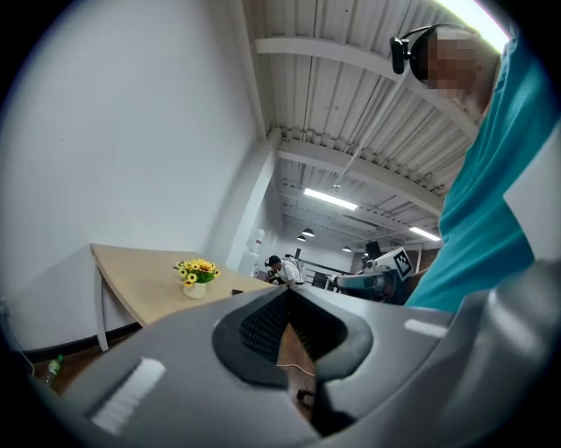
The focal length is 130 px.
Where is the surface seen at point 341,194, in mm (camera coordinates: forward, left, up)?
(3471, -1642, 779)

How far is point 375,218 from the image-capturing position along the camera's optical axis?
381.2 centimetres

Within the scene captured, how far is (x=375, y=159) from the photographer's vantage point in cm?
192.1

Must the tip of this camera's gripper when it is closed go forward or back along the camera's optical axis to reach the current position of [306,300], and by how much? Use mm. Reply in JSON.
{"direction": "back", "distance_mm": 22}

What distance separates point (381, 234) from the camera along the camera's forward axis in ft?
14.324

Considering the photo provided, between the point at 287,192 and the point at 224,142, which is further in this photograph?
the point at 287,192

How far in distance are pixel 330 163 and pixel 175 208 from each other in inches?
85.58

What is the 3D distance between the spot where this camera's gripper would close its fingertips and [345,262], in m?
5.620

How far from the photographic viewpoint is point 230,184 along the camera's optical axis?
5.113 feet

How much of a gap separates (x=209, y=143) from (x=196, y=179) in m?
0.341

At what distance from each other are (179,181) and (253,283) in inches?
39.37

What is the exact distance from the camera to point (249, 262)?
227.3cm

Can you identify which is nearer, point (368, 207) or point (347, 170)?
point (347, 170)

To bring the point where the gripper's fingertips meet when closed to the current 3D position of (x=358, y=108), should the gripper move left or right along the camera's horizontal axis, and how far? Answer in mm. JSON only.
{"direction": "right", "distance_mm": 956}

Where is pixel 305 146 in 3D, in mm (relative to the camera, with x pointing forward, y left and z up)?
(2108, -401, 1332)

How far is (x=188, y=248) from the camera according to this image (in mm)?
1117

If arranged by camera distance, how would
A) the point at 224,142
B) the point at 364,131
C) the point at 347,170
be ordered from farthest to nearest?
the point at 347,170, the point at 364,131, the point at 224,142

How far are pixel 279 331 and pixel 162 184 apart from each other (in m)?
1.065

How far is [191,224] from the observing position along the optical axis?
1.094m

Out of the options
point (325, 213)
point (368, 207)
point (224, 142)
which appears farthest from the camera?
point (325, 213)

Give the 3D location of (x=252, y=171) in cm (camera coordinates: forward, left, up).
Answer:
(177.9, 43.2, 73.2)

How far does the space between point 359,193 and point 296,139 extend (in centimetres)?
211.2

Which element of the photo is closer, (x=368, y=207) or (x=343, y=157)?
(x=343, y=157)

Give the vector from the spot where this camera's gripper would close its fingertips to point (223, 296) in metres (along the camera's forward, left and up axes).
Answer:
(0.517, 0.324, -0.346)

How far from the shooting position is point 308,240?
516.1 cm

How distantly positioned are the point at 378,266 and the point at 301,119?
223.8 centimetres

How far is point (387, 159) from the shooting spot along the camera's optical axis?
1.767 meters
